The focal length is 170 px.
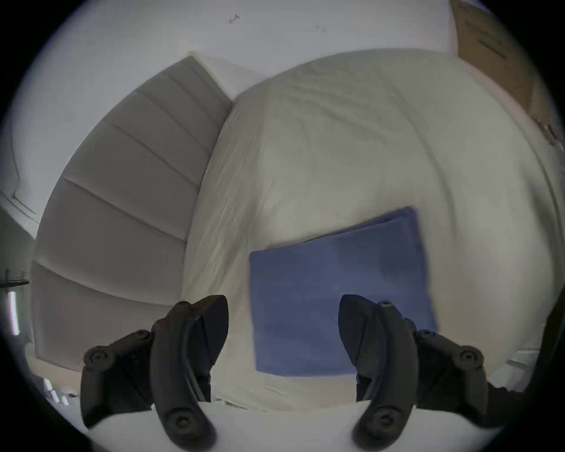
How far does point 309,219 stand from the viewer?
0.837 feet

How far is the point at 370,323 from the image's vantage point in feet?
0.233

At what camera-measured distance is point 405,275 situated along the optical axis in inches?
6.37

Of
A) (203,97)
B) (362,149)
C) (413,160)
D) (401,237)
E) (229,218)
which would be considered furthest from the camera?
(203,97)

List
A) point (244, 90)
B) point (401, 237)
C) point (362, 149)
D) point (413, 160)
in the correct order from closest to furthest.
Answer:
point (401, 237) < point (413, 160) < point (362, 149) < point (244, 90)

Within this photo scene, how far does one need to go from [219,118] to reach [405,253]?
2.469ft

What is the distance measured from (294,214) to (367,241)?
0.123m

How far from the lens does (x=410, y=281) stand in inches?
6.21

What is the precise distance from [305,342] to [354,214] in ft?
0.610

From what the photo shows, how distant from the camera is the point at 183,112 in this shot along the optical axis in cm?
39.7

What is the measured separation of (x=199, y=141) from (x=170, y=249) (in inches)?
14.25

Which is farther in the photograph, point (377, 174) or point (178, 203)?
point (178, 203)

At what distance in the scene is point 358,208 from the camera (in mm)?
227

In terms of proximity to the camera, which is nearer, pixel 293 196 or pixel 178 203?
pixel 293 196

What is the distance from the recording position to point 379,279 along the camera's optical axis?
0.173 m

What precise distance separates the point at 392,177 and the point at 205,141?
553 mm

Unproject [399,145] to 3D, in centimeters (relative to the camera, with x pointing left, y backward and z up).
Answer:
(-20.7, -22.8, 14.4)

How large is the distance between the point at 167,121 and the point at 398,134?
0.577 m

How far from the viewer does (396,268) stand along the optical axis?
0.553ft

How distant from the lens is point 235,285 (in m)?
0.270

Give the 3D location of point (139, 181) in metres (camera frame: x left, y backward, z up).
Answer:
(0.318, -0.274, 0.102)

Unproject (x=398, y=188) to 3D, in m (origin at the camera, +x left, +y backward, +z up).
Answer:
(-0.174, -0.208, 0.057)
